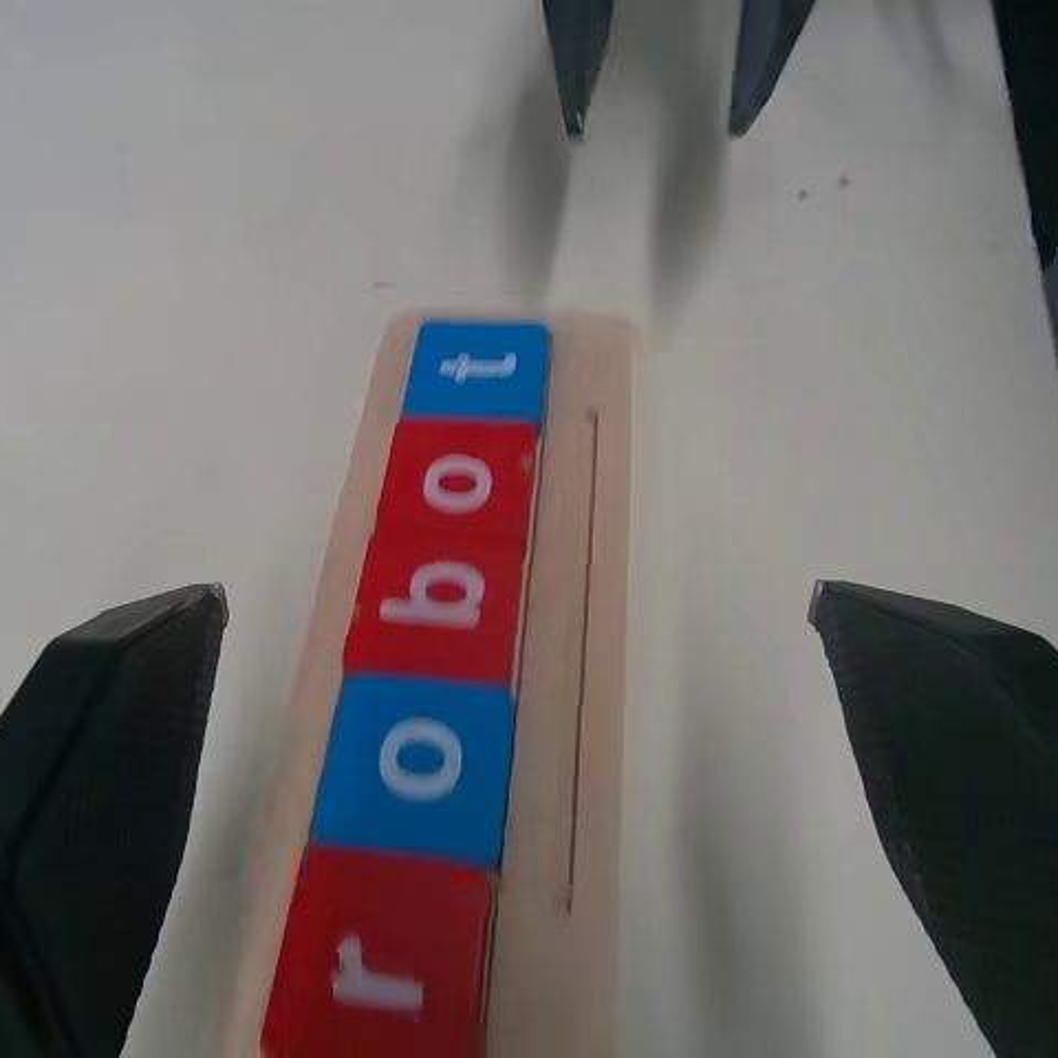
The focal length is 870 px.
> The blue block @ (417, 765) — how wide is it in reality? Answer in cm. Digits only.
2.7
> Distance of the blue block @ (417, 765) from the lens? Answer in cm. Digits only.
12.6
